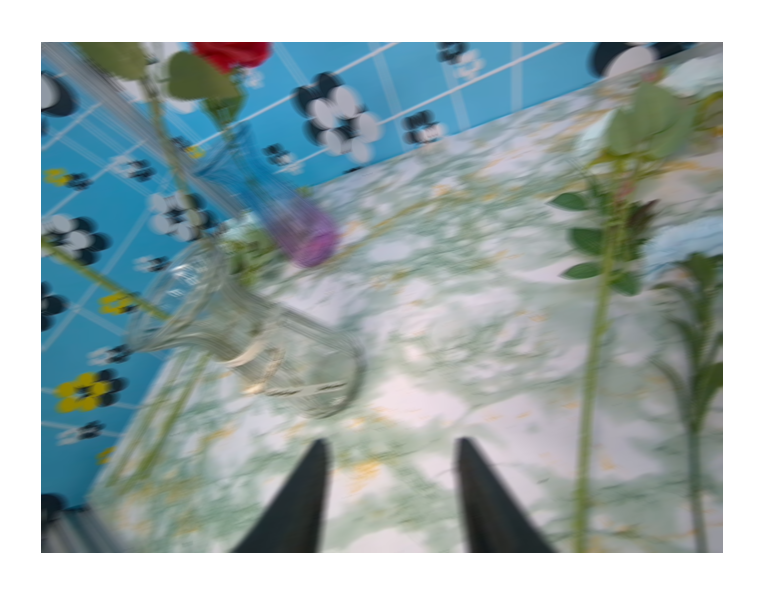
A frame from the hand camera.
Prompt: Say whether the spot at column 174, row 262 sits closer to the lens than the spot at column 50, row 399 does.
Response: Yes

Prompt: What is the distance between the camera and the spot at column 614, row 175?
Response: Depth: 29.9 cm.

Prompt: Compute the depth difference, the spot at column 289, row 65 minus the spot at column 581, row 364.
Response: Just about 24.6 cm.

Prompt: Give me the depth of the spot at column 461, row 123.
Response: I'd say 50.4 cm.

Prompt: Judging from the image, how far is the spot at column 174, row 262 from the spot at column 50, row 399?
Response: That's roughly 58.2 cm.

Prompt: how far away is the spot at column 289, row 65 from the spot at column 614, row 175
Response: That's roughly 52.4 cm.

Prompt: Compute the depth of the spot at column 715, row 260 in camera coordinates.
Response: 21.0 cm or so.

